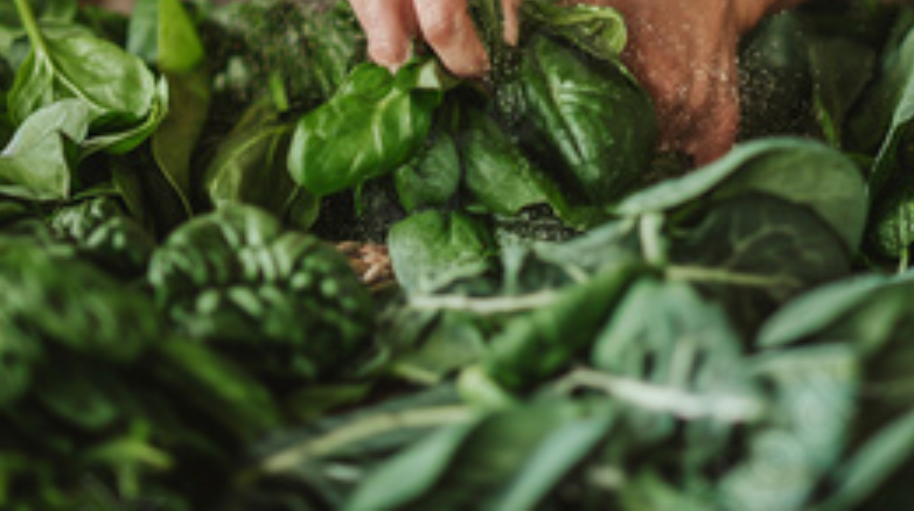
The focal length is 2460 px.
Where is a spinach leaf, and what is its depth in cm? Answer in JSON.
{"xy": [768, 176], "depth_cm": 122.7}
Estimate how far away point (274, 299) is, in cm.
117.9
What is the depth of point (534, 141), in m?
1.33
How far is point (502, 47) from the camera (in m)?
1.35
